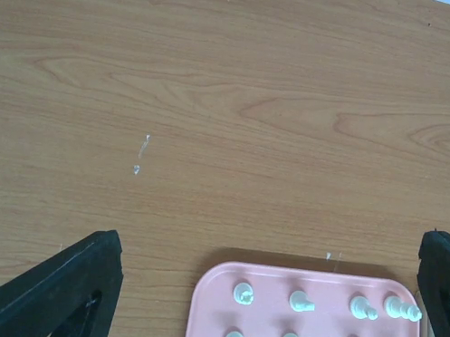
pre-approach fingertip alignment for the pink tray at <215, 315> - Left: 4.9 cm, down: 21.7 cm
fingertip line-up move for the white pawn at <360, 308> - Right: 8.6 cm, down: 22.8 cm
fingers to the white pawn at <360, 308> forward along the approach axis - 15.9 cm
fingertip plane to the pink tray at <215, 315> - 14.3 cm
